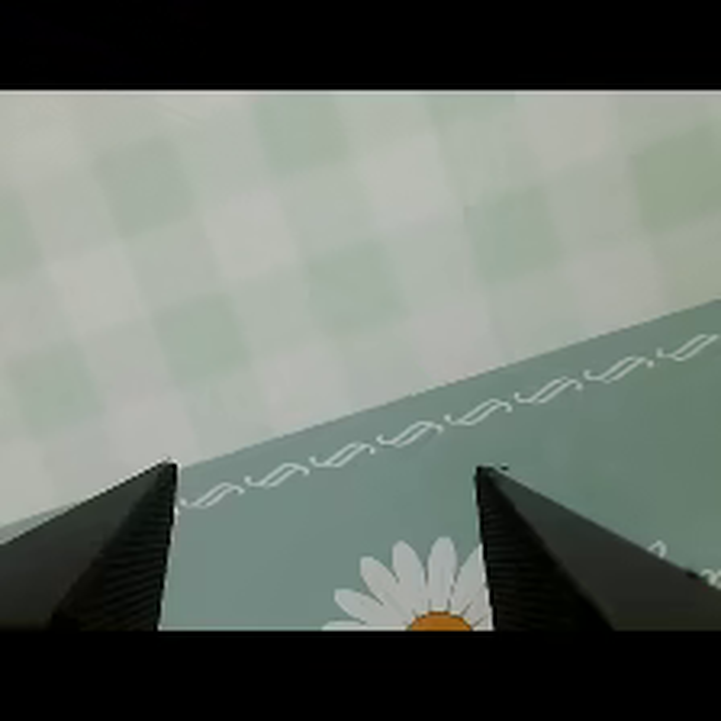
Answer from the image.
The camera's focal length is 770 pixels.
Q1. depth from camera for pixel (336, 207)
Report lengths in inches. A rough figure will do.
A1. 14

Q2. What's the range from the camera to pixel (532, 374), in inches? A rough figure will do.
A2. 14

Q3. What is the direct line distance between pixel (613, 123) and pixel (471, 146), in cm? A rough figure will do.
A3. 6

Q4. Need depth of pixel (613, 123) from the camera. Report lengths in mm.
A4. 344

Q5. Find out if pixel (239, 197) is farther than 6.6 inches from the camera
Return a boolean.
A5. True

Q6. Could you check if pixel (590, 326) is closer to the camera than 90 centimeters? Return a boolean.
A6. True

